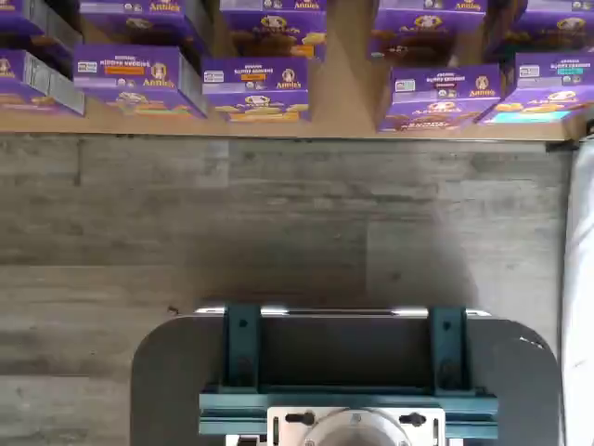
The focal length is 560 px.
which of the spot at x=200, y=332 and the spot at x=263, y=117 does the camera see from farther away
(A) the spot at x=200, y=332
(B) the spot at x=263, y=117
B
Is it the spot at x=503, y=385 or the spot at x=444, y=302 that's closer to the camera?
(A) the spot at x=444, y=302
(B) the spot at x=503, y=385
B
What's the z-distance of the spot at x=221, y=250 from the camera?
(A) 1804 mm
(B) 1008 mm
B
How far does the spot at x=369, y=334 lie from the point of view of this shot?
(A) 427 mm
(B) 274 mm
(C) 667 mm
C
